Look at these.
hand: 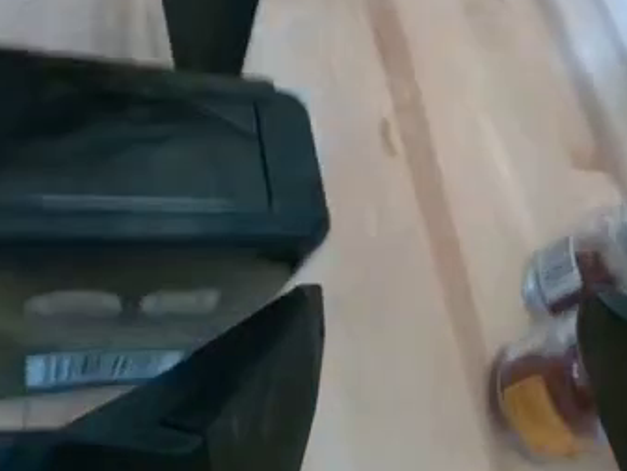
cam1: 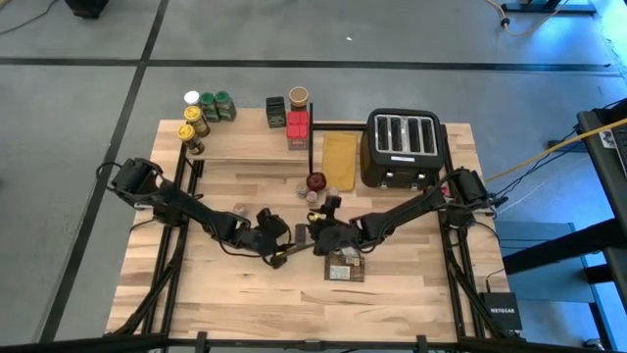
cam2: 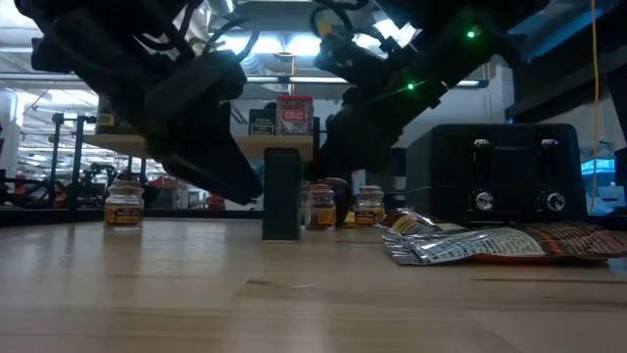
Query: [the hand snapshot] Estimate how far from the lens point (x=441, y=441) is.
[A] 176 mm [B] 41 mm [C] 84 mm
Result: A
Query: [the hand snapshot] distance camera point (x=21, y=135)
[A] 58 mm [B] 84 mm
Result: B
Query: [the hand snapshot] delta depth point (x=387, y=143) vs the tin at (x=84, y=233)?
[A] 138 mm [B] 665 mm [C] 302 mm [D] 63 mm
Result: A
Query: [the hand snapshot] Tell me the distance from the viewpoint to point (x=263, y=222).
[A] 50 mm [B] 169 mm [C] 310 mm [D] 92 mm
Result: D
